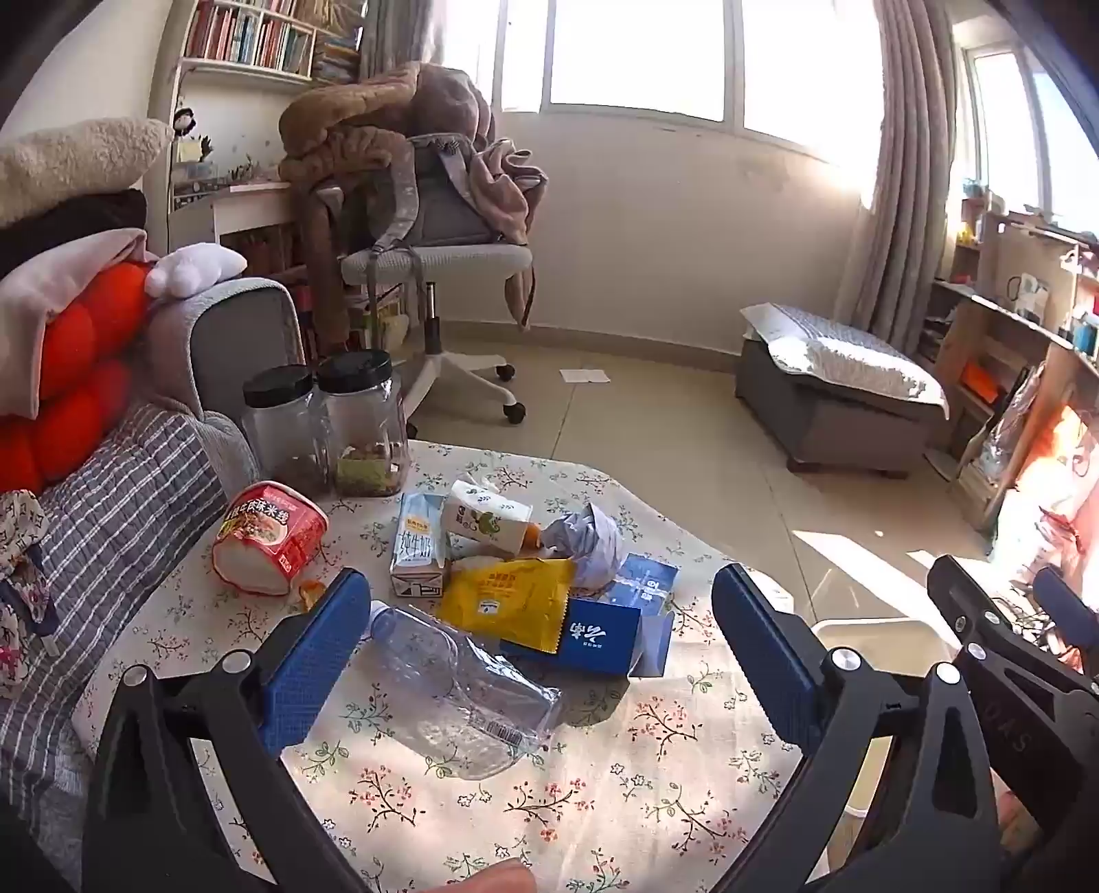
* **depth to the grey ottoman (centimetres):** 93.1
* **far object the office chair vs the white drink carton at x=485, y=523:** office chair
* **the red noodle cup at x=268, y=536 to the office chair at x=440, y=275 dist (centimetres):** 75.3
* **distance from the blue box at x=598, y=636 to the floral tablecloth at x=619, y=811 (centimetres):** 13.8
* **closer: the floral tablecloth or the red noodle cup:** floral tablecloth
